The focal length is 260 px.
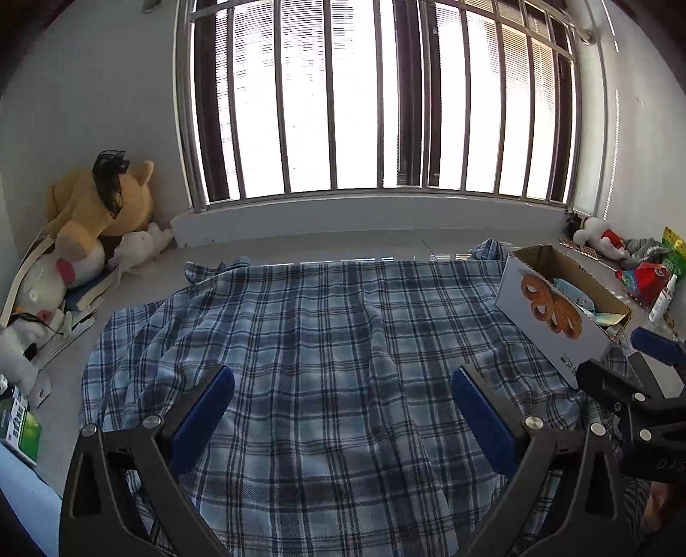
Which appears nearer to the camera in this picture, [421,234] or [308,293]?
[308,293]

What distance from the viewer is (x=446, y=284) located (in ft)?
1.440

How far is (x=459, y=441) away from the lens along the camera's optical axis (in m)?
0.215

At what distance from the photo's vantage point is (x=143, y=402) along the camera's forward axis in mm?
222

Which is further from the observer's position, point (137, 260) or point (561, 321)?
point (137, 260)

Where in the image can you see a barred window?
(377,99)

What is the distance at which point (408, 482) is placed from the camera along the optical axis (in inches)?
7.02

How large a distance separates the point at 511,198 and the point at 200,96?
0.911 meters

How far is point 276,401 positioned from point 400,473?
148mm

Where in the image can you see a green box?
(22, 423)

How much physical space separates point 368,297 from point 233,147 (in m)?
0.499

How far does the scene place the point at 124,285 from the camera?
1.579ft

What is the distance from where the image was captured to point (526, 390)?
0.234 meters

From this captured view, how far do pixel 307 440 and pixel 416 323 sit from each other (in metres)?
0.219

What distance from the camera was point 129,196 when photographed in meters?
0.475

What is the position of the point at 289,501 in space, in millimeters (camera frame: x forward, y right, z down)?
(174, -47, 188)

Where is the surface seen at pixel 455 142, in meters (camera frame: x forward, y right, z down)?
(0.570, 0.298, -0.386)

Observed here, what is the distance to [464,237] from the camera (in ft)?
2.007

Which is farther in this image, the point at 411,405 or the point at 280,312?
the point at 280,312
